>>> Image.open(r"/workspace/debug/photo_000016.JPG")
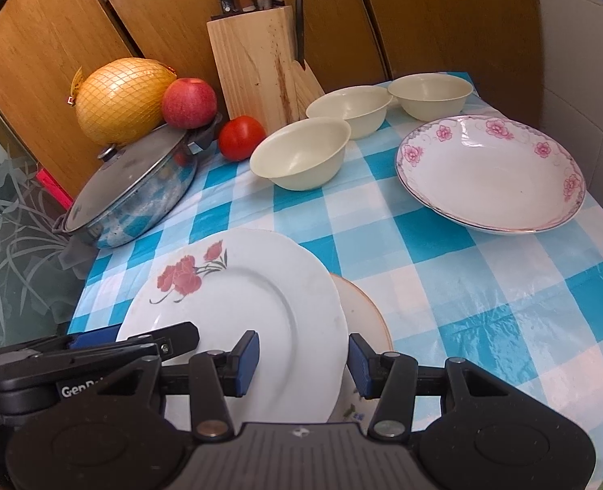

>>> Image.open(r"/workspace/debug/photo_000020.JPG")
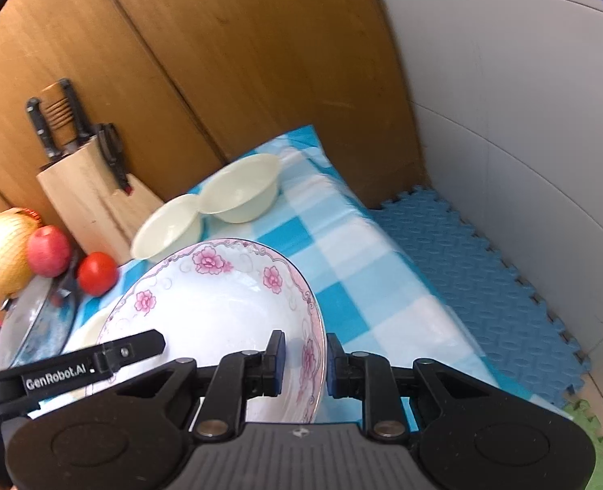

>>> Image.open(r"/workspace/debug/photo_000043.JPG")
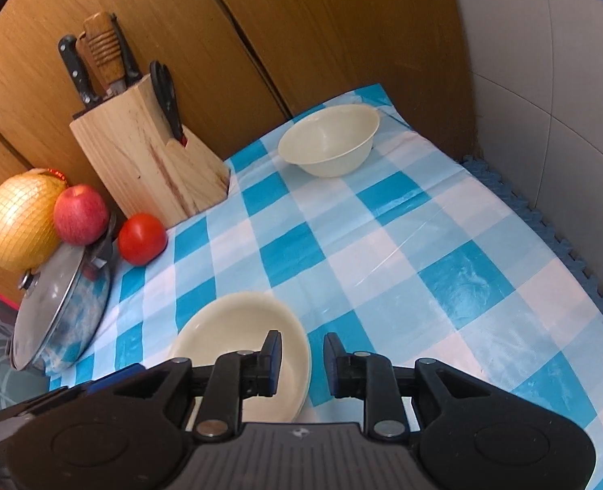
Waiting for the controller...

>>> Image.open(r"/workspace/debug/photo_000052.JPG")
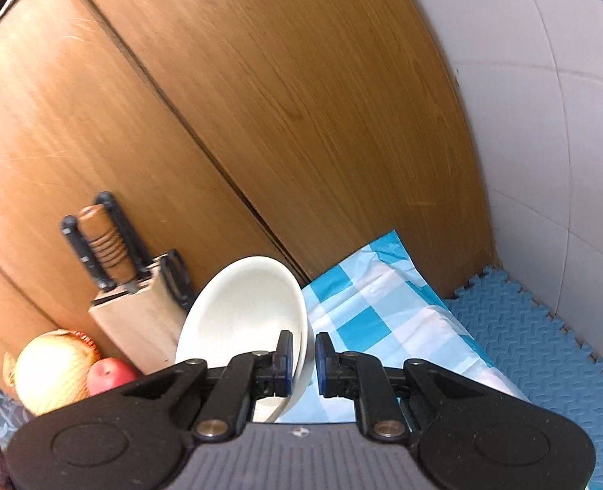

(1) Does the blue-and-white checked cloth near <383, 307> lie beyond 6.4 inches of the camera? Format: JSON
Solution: {"estimate": true}
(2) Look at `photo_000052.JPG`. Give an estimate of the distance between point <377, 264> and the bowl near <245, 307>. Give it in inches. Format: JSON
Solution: {"estimate_in": 11.4}
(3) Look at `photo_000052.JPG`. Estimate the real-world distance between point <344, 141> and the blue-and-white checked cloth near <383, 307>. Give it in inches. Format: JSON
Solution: {"estimate_in": 8.7}
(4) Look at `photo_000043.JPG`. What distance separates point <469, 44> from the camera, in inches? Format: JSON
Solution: {"estimate_in": 16.0}
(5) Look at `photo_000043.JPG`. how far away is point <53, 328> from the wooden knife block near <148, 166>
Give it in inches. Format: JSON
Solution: {"estimate_in": 9.4}
